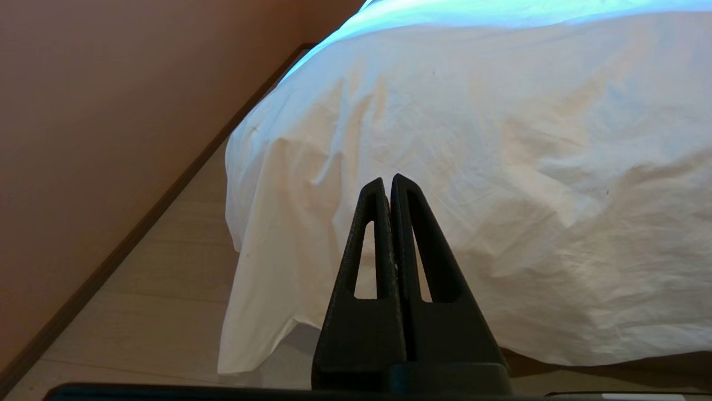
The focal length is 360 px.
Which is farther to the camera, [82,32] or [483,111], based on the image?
[82,32]

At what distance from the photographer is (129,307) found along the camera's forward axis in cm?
95.5

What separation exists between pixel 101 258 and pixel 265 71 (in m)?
1.404

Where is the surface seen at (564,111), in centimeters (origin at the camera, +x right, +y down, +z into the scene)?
(23.0, -10.5, 40.3)

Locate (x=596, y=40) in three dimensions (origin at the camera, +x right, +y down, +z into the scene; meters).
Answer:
(0.320, -0.221, 0.485)

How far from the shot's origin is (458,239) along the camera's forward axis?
1.273 feet

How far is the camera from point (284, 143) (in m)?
0.412

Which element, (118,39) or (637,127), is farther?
(118,39)

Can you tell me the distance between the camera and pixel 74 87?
92.3 cm

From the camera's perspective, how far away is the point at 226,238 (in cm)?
114.0

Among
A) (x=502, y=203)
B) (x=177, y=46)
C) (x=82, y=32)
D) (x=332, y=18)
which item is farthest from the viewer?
(x=332, y=18)

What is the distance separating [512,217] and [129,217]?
44.99 inches

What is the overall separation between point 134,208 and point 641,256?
125.8 centimetres

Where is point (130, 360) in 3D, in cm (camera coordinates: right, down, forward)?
(-53.2, 36.2, 84.6)

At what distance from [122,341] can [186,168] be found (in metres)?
0.695

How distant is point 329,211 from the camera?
1.437ft

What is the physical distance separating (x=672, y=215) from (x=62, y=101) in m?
1.206

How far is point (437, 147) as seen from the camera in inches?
15.49

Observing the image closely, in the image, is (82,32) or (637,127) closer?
(637,127)

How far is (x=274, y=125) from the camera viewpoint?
426 millimetres

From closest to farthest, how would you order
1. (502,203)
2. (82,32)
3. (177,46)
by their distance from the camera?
(502,203)
(82,32)
(177,46)

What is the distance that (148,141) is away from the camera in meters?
1.188

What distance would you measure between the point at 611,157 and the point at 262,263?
1.375 feet
